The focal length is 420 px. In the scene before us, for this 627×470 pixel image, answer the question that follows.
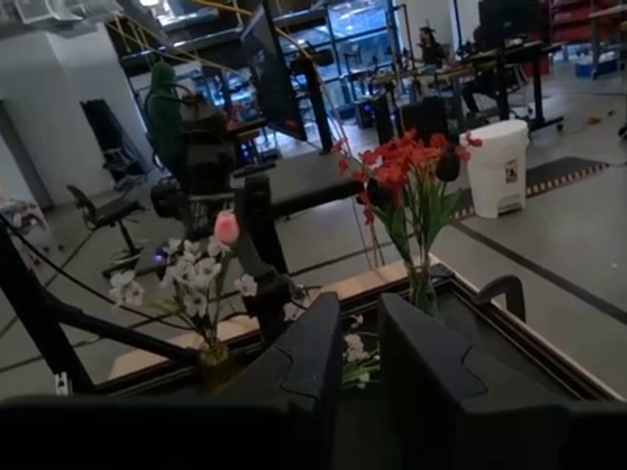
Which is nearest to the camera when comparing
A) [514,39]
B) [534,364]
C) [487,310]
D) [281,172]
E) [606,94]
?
[534,364]

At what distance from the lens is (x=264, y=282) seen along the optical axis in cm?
76.9

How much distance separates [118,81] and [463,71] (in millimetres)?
4376

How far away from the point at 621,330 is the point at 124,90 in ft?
19.674

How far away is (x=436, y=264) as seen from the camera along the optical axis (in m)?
0.925

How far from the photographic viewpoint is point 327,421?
73mm

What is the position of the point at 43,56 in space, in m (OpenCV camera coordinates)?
(-3.385, -2.238, 5.384)

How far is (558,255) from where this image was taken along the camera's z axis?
7.931 feet

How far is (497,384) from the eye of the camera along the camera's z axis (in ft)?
0.199

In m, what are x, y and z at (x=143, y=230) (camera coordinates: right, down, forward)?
(-1.617, -0.042, 4.074)

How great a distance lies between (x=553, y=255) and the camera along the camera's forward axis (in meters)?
2.433

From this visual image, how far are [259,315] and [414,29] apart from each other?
220.68 inches

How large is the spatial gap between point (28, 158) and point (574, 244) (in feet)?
20.623

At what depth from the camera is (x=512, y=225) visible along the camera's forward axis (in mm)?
2899

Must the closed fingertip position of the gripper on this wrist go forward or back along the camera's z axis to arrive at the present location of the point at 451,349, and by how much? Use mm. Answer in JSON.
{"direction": "back", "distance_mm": 36}

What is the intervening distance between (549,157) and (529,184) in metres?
0.692

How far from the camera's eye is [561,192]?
316.8 cm

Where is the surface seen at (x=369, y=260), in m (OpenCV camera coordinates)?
(0.387, 0.177, 2.950)

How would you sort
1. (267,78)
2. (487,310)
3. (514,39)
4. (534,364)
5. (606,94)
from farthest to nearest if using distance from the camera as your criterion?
1. (606,94)
2. (514,39)
3. (267,78)
4. (487,310)
5. (534,364)

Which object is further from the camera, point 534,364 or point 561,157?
point 561,157

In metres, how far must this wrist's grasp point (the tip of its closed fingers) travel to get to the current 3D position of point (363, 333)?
0.694

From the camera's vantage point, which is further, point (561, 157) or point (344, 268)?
point (561, 157)

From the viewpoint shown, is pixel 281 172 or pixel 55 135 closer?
pixel 281 172

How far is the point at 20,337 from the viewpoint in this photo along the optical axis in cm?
318.1

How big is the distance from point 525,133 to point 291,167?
78.11 inches

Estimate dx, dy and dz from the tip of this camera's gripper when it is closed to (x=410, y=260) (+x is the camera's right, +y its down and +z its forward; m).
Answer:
(0.148, 0.023, 0.591)

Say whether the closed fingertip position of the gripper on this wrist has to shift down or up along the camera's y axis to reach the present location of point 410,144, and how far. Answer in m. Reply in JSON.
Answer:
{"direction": "up", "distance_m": 0.156}
